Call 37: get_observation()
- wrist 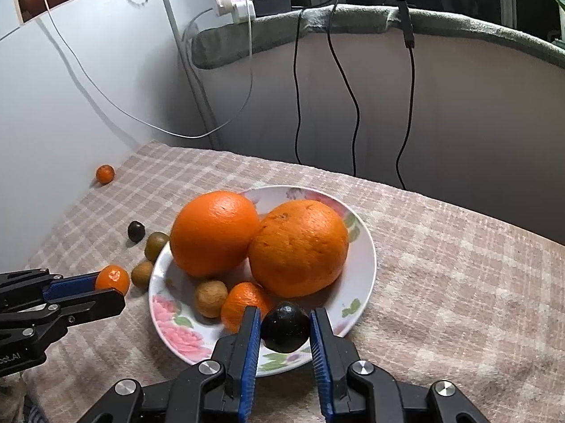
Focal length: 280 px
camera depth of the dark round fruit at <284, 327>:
12cm
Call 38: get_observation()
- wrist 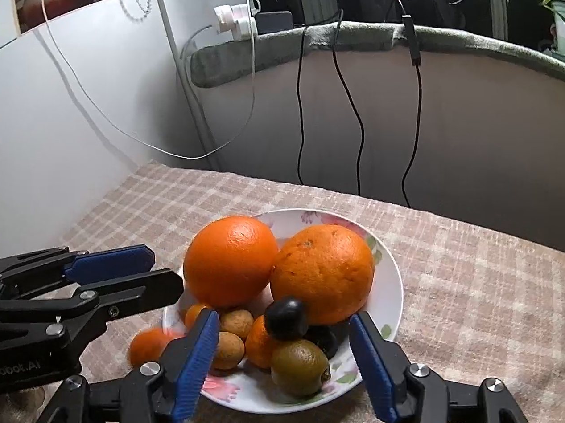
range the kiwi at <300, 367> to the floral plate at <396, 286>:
9cm
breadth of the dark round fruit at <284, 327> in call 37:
2cm
